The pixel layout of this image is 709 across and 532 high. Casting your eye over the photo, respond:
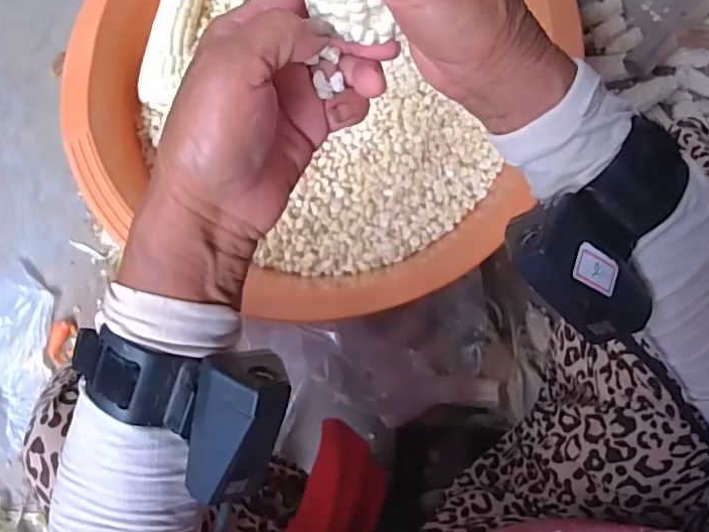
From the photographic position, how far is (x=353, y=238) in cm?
63.2

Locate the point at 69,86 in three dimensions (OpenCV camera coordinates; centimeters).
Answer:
(-28.5, -17.6, 55.4)

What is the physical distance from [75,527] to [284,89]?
9.02 inches

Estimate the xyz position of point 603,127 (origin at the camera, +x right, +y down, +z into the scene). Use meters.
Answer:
(0.100, -0.054, 0.228)

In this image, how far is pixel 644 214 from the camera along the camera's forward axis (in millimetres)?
242

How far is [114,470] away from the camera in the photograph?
248 mm

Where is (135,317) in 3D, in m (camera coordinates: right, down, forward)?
(-0.090, 0.022, 0.244)

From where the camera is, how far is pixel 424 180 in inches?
25.07

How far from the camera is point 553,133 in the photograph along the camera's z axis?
23.1 centimetres

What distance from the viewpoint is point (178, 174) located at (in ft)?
0.745

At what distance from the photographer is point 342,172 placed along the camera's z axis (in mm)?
660

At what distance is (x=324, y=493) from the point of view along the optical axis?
1.435 feet

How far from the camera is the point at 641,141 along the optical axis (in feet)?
0.757
